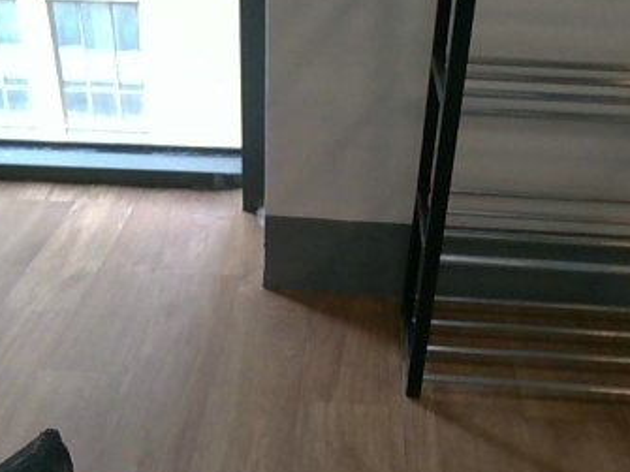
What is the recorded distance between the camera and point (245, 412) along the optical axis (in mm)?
834

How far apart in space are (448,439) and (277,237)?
41.4cm

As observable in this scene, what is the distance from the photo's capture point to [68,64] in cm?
162.2

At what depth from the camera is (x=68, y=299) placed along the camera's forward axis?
3.400 ft

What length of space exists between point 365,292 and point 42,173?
71.9 centimetres

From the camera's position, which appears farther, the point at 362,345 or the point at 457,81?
the point at 362,345

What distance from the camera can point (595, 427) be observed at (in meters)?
0.834

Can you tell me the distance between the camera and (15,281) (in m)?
1.074

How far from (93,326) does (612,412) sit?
0.654 meters

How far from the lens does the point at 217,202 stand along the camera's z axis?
1343 mm

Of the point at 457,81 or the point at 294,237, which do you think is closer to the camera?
the point at 457,81

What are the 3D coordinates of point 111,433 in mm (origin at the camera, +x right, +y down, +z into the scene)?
(-220, 214, 796)

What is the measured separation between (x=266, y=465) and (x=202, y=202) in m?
0.668

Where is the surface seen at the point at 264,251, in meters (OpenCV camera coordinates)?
(-0.075, 0.023, 1.111)

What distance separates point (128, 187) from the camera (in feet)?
4.657

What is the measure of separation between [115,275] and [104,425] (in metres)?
0.334

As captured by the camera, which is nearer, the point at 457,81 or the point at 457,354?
the point at 457,81

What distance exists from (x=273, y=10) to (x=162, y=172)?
0.540 meters

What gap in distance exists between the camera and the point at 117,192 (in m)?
1.360

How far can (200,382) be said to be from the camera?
34.65 inches

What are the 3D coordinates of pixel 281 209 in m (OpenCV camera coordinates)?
(-0.049, -0.037, 1.103)
